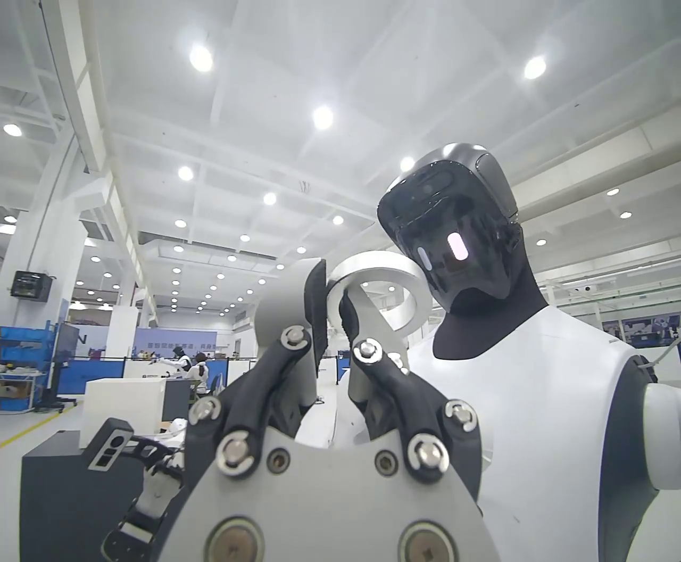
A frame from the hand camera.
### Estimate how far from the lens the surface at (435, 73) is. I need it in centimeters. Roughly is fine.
344 cm

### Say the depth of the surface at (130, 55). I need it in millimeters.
3160 mm

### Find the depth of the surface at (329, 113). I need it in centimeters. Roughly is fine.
396 cm

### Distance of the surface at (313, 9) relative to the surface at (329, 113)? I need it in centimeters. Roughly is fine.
129 cm

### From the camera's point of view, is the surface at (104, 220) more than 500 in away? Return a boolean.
False

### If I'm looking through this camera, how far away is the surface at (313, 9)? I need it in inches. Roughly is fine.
111 in

